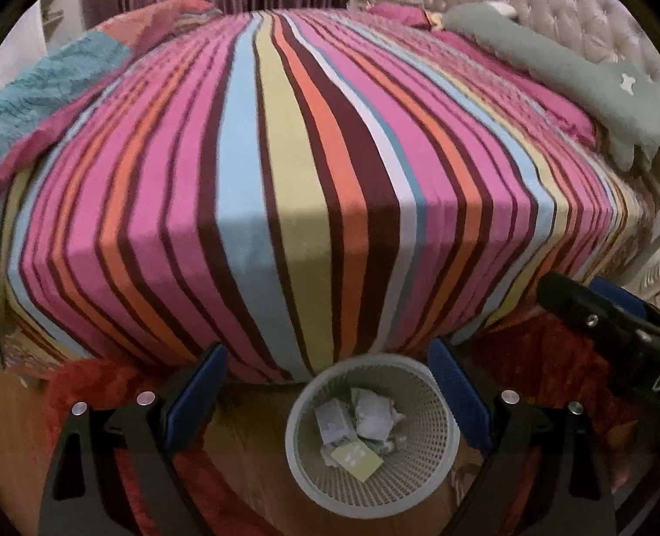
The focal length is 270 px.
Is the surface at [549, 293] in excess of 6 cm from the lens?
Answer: yes
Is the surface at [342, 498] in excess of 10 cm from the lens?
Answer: yes
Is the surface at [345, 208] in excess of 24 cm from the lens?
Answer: no
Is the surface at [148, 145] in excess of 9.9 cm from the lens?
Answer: yes
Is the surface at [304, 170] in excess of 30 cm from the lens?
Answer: no
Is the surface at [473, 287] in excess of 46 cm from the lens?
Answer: no
